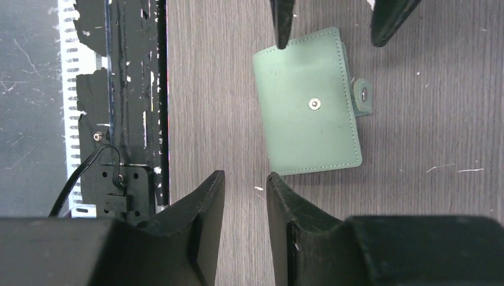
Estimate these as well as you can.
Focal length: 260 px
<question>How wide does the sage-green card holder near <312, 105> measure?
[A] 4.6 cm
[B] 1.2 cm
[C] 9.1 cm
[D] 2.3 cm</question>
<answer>C</answer>
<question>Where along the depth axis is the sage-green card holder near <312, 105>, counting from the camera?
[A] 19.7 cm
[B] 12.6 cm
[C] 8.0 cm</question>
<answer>A</answer>
